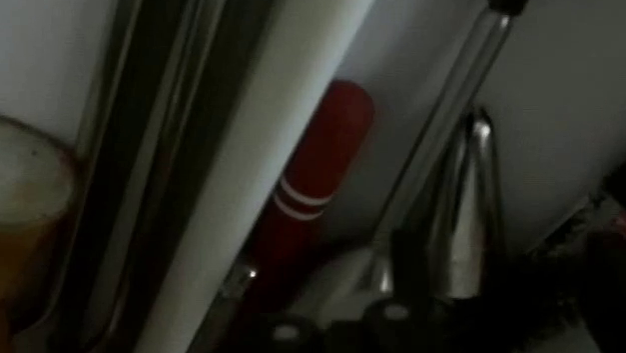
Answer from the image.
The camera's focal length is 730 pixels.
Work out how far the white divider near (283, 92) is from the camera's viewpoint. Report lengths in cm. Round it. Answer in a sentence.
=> Seen from the camera, the white divider near (283, 92) lies at a depth of 15 centimeters.
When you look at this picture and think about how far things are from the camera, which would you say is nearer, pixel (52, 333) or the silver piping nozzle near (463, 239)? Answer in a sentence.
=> Measured from the camera, the closer of pixel (52, 333) and the silver piping nozzle near (463, 239) is the silver piping nozzle near (463, 239).
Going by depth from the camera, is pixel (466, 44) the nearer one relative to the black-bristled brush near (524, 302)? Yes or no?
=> Yes.
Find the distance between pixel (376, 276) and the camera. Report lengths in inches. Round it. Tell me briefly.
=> Pixel (376, 276) sits 8 inches from the camera.
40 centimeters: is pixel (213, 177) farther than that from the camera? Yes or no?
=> No.
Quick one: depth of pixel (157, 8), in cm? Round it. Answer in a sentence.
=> Seen from the camera, pixel (157, 8) lies at a depth of 17 centimeters.
